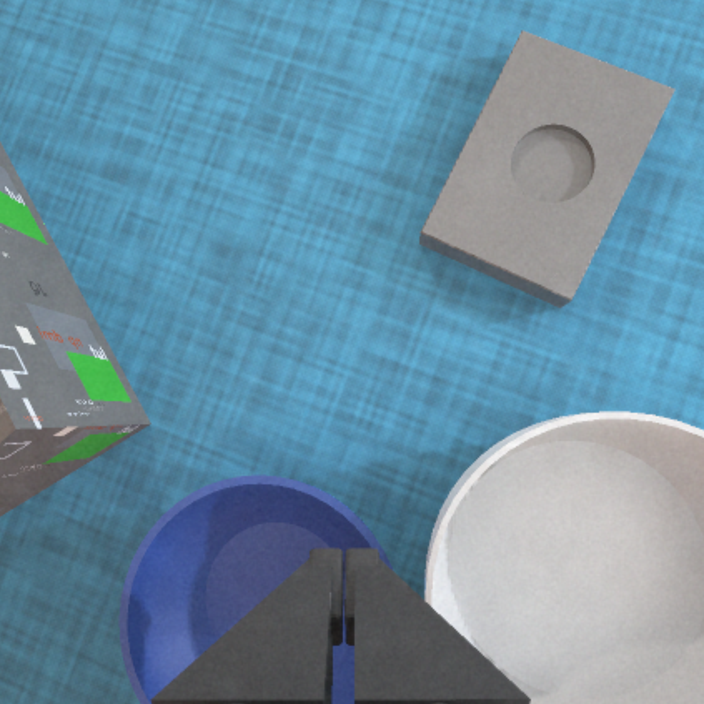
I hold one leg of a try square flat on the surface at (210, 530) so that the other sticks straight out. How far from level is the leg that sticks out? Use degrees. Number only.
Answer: 44
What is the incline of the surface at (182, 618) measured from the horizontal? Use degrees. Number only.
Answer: 46
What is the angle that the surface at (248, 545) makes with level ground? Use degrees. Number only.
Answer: 0
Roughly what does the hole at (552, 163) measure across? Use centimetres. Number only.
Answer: 2.8
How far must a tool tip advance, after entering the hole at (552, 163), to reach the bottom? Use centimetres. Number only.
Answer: 0.3
